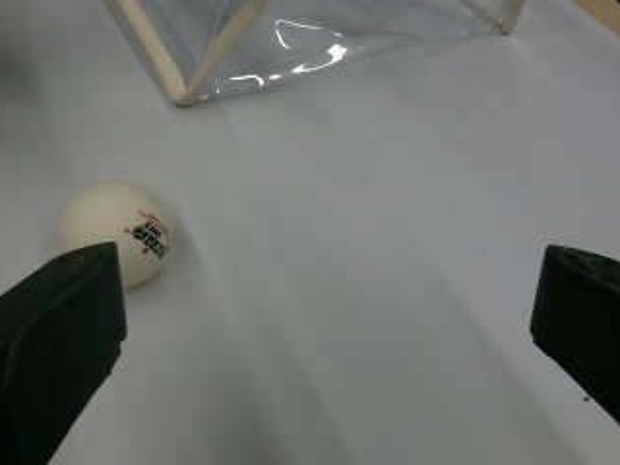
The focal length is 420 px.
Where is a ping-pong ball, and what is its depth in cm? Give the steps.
Position in the image: (113, 214)
Opposite edges: (71, 202), (165, 255)
Apparent span = √((165 − 71)² + (255 − 202)²) = 108 px
Real span ≈ 3.7 cm
Distance = focal length × real span / apparent span = 420 × 3.7 / 108 = 14.4 cm
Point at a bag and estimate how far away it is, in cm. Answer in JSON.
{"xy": [227, 47], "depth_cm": 20.0}
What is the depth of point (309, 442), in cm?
14.3
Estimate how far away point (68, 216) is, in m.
0.145
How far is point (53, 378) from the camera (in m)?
0.063
